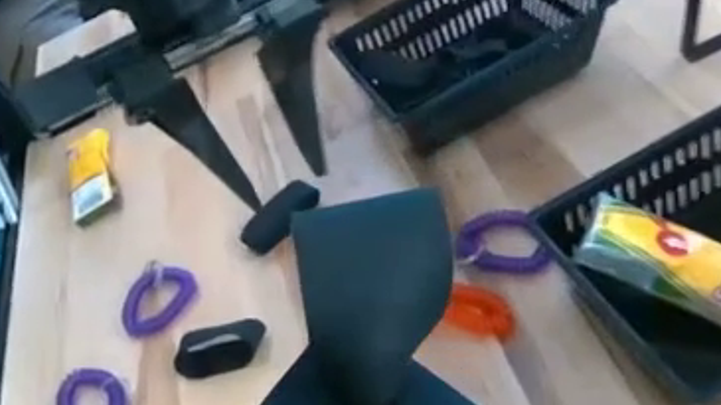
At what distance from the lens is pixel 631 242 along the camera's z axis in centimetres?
29.6

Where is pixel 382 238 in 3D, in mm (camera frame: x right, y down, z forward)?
(3, 5, 84)

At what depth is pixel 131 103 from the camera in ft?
0.882

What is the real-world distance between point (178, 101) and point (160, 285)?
18.9 cm

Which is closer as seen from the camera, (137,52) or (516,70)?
(137,52)

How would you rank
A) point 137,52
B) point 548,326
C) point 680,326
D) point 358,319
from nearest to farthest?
point 358,319
point 137,52
point 680,326
point 548,326

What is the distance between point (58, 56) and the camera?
698mm

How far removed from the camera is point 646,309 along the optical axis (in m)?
0.321

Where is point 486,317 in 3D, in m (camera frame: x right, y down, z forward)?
(0.065, 0.060, 0.341)

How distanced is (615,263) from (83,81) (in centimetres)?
24.4

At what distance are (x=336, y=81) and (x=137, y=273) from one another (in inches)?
8.46

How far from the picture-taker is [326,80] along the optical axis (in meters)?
0.523

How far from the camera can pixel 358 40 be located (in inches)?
18.30

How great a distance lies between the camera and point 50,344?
424 mm

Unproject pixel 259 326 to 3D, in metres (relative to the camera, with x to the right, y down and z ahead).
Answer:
(-0.060, 0.074, 0.372)

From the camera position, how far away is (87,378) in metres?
0.386

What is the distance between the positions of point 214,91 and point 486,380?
14.02 inches

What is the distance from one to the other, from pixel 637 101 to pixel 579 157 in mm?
54

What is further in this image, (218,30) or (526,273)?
(526,273)

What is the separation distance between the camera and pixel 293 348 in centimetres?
36.8

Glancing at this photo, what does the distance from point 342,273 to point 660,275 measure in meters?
0.252

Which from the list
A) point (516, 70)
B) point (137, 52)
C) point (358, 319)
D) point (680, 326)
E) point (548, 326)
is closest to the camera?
point (358, 319)

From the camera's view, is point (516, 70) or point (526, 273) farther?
point (516, 70)
